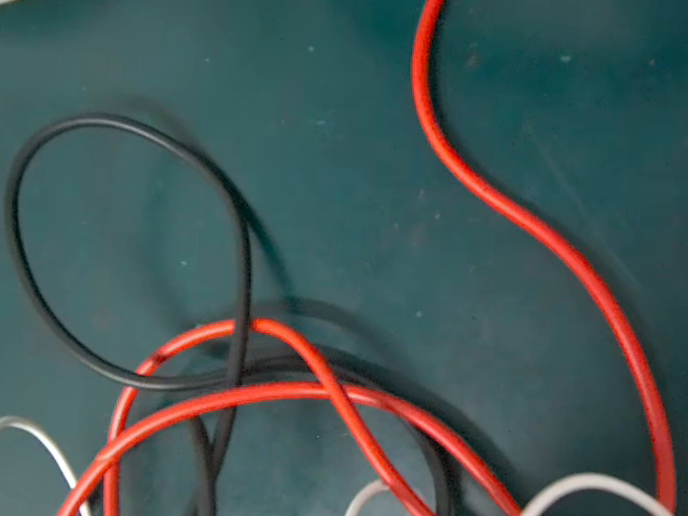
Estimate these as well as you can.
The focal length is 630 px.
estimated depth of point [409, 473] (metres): 0.130
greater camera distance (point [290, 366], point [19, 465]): point [19, 465]
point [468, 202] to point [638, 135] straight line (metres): 0.037
